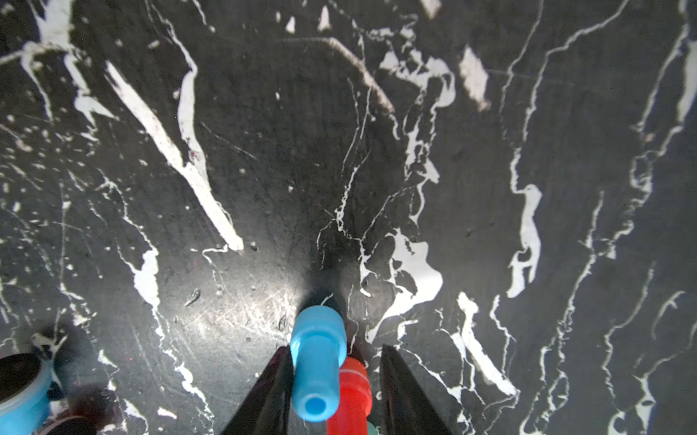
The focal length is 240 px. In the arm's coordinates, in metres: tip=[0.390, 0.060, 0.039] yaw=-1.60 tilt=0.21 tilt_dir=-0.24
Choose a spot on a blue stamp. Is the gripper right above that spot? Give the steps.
Blue stamp: at (318, 361)
Going straight down, the gripper lands at: (340, 359)
Gap right in the picture ≈ -0.009 m
Gap up in the picture ≈ 0.001 m
Picture right, in the arm's axes = (cos(yaw), sin(yaw)) = (cos(-1.60), sin(-1.60)) = (-0.029, -1.000)
Picture up, in the arm's axes = (-sin(yaw), cos(yaw)) = (1.000, -0.029)
Move = gap right × picture right + gap up × picture up = -0.009 × (-0.029, -1.000) + 0.001 × (1.000, -0.029) = (0.001, 0.009) m
New position = tip + move = (0.390, 0.060) + (0.001, 0.009) = (0.391, 0.069) m
Distance to move = √(0.001² + 0.009²) = 0.009 m
Lined up (within 0.02 m)? 0.009 < 0.02, so yes
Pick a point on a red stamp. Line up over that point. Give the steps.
Red stamp: at (353, 392)
Going straight down, the gripper lands at: (340, 359)
Gap right in the picture ≈ 0.007 m
Gap up in the picture ≈ -0.028 m
Picture right, in the arm's axes = (cos(yaw), sin(yaw)) = (cos(-1.60), sin(-1.60)) = (-0.029, -1.000)
Picture up, in the arm's axes = (-sin(yaw), cos(yaw)) = (1.000, -0.029)
Move = gap right × picture right + gap up × picture up = 0.007 × (-0.029, -1.000) + (-0.028) × (1.000, -0.029) = (-0.028, -0.006) m
New position = tip + move = (0.390, 0.060) + (-0.028, -0.006) = (0.362, 0.054) m
Distance to move = √((-0.028)² + (-0.006)²) = 0.029 m
Lined up already (within 0.02 m)? 0.029 ≥ 0.02, so no
